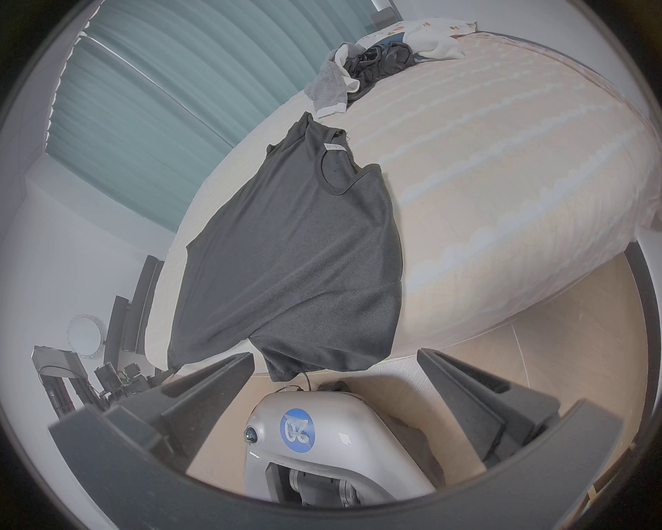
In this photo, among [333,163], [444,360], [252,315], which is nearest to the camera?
[444,360]

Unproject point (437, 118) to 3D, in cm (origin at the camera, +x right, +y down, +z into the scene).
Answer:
(15.0, -20.8, 18.5)

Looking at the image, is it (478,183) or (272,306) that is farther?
(272,306)

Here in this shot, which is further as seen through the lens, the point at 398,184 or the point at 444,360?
the point at 398,184

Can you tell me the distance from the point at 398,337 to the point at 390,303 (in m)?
0.04

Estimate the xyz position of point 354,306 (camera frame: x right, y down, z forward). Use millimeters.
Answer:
(21, 36, 152)

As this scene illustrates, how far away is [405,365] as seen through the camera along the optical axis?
0.45 m

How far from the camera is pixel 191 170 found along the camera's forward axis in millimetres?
1473

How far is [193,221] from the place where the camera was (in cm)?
74.0

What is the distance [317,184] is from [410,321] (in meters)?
0.22

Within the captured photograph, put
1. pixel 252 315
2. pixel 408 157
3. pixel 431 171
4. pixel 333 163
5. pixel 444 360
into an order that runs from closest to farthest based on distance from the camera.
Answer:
pixel 444 360 < pixel 431 171 < pixel 408 157 < pixel 252 315 < pixel 333 163

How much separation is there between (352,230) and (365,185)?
0.192 ft

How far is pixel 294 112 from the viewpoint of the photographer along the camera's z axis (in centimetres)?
59.3

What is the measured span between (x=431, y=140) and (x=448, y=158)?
0.04m

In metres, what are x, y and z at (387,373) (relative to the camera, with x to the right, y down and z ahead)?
(0.168, 0.321, 0.468)

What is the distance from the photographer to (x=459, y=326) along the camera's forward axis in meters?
0.15

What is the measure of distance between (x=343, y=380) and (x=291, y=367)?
449mm

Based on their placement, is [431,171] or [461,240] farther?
[431,171]

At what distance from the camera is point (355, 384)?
20.22 inches

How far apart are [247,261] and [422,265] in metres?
0.25

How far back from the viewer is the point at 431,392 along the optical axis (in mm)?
385

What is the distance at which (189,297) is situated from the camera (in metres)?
0.37

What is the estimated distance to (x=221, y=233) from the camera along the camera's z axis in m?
0.39
